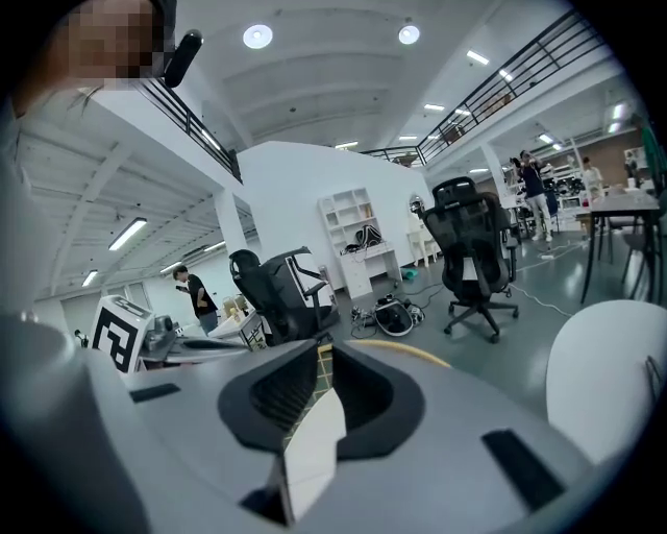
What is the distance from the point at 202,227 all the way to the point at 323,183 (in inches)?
125.09

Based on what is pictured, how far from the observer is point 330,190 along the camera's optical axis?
2.888 meters

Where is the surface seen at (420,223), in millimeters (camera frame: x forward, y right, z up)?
(3134, 2099, 926)

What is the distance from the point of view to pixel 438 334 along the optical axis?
108.2 centimetres

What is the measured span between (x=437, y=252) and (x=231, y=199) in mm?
4165

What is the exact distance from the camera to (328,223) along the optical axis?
9.191ft

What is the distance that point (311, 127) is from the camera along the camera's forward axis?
5006mm

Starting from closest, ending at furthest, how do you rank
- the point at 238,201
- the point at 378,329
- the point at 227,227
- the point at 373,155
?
1. the point at 378,329
2. the point at 227,227
3. the point at 238,201
4. the point at 373,155

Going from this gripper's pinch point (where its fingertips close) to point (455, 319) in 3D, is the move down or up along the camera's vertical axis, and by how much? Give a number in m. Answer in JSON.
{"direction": "down", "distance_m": 0.381}

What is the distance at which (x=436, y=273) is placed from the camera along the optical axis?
2311 mm

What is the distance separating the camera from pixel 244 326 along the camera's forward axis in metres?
1.581

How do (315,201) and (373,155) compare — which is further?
(373,155)

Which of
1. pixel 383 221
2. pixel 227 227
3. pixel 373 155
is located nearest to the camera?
pixel 227 227

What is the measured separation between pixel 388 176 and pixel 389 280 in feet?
7.207

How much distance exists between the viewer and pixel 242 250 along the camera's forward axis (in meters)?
0.982

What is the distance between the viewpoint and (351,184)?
2913mm

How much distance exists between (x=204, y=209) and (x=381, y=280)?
12.058 ft

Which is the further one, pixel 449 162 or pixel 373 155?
pixel 373 155

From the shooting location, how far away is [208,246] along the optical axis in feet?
13.978

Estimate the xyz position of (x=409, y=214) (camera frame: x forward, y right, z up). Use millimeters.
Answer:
(3091, 1796, 1106)

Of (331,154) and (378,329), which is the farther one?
(331,154)

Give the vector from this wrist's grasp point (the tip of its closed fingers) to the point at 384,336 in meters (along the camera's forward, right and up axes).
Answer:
(1.255, 0.553, -0.619)

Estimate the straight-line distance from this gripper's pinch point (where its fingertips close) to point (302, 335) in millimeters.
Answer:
1087

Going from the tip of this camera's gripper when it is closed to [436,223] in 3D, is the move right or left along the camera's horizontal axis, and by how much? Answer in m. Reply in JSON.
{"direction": "right", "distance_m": 0.741}

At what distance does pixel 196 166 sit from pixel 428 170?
20.694 feet

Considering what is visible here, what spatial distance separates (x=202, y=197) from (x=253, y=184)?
40.21 inches

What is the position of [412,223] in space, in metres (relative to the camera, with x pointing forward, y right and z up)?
(3.117, 1.872, 0.906)
